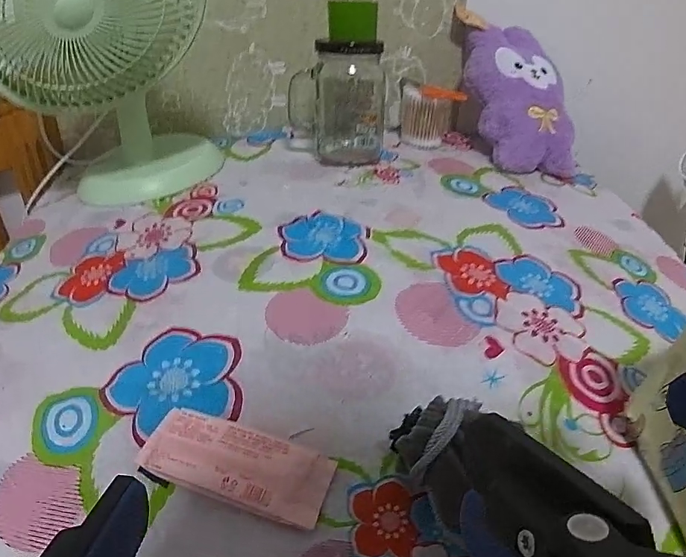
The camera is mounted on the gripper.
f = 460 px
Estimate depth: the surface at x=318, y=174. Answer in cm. 47.9 centimetres
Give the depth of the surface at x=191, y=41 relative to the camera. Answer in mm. 352 millimetres
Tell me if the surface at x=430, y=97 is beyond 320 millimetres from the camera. Yes
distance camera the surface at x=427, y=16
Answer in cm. 54.0 centimetres
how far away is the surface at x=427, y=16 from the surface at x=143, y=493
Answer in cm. 62.7 centimetres
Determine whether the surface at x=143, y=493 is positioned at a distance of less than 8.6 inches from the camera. Yes
